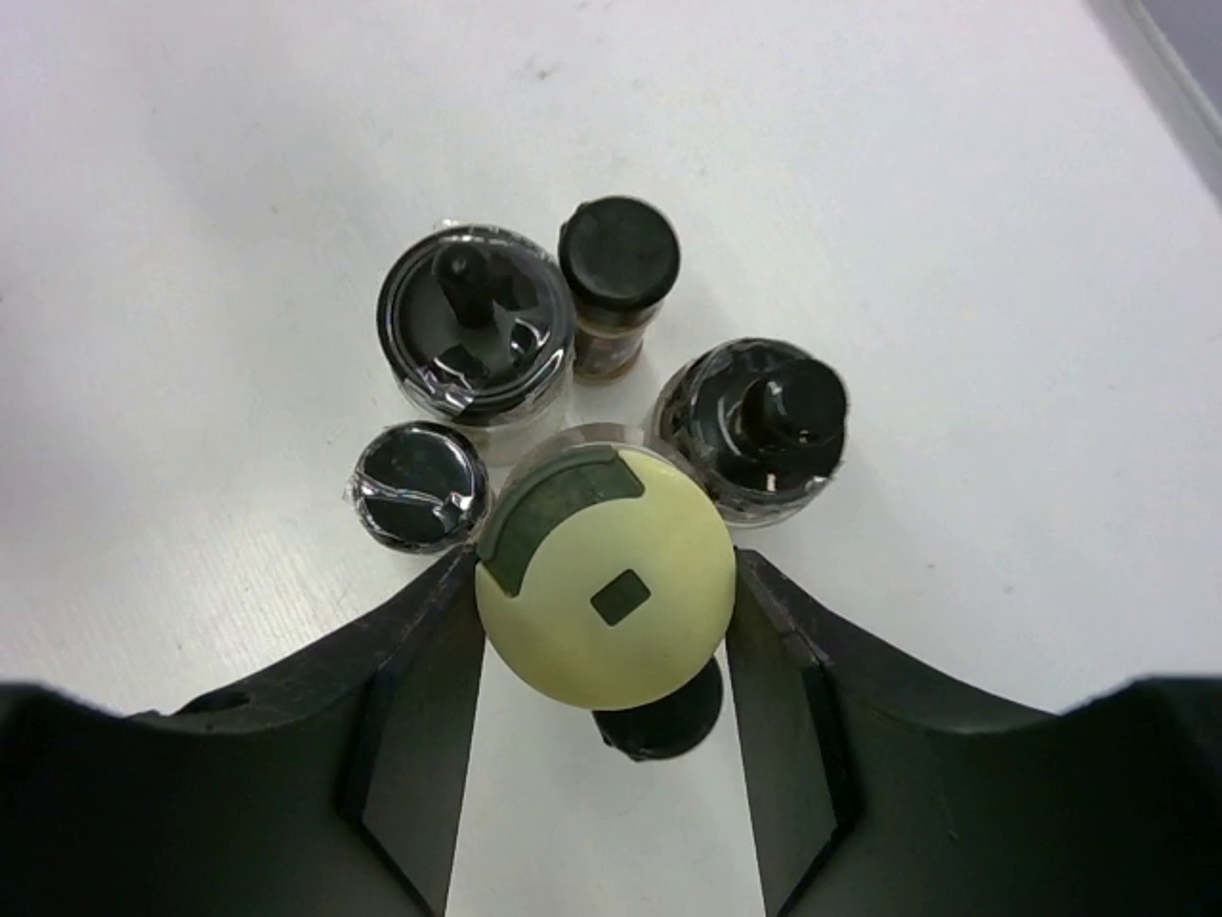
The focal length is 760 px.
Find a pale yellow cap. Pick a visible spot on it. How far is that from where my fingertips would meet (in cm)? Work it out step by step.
Where the fingertips would meet: pixel (604, 561), depth ≈ 14.9 cm
Pale yellow cap: pixel (606, 602), depth ≈ 13.1 cm
Ahead = object depth - fingertip depth = 13.1 - 14.9 = -1.8 cm
Right of the fingertips ≈ 0.0 cm
Down from the fingertips ≈ 0.5 cm
Straight-line distance = √(ahead² + right² + down²) = √((-1.8)² + 0.0² + 0.5²) = 1.9 cm
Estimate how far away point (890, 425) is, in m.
0.354
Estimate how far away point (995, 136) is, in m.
0.385
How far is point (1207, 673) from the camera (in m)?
0.364
